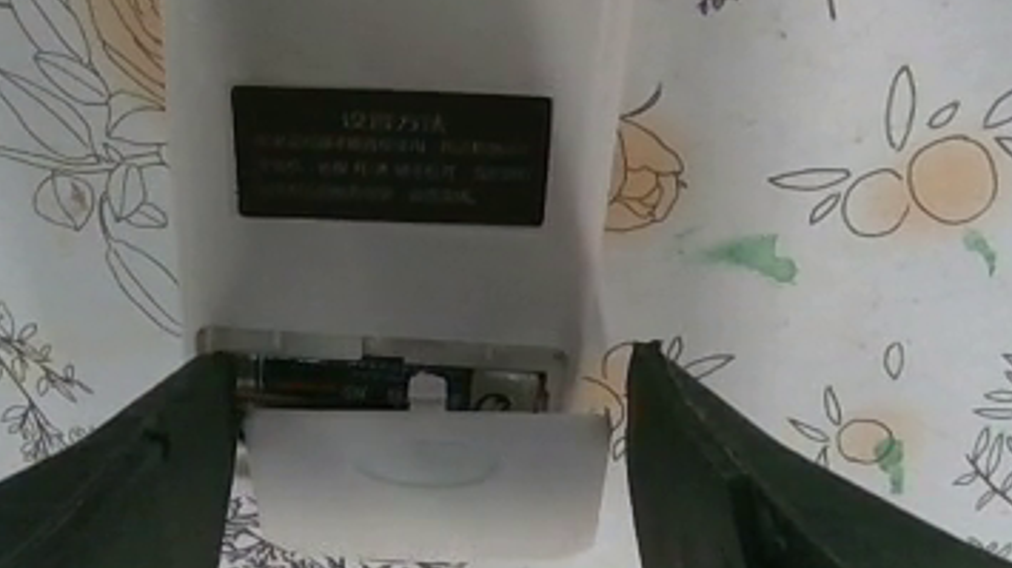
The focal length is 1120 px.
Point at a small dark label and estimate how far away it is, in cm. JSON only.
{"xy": [320, 152], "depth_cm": 13.1}
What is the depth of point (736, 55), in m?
0.141
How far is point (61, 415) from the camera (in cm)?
18.1
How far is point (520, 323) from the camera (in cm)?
14.2
